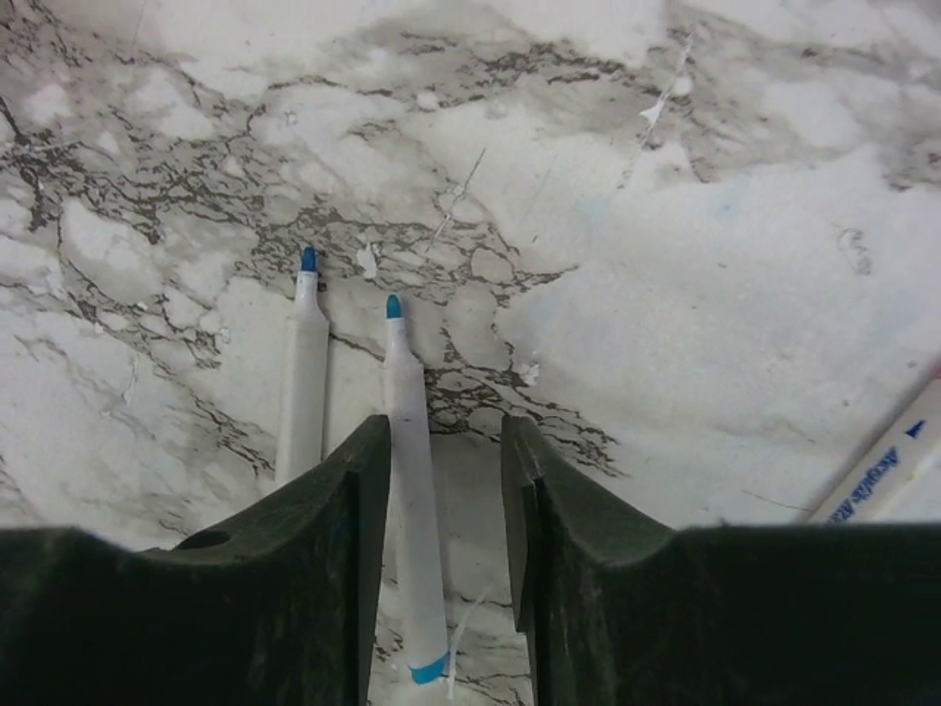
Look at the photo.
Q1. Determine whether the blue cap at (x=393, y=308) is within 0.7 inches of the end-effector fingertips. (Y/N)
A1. N.

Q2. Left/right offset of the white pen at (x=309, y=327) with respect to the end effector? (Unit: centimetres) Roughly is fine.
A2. Left 4 centimetres.

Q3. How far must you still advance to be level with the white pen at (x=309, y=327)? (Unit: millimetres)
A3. 29 millimetres.

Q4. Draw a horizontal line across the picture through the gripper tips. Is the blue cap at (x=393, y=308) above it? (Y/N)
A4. Y.

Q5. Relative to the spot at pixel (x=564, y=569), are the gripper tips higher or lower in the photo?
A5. Higher.

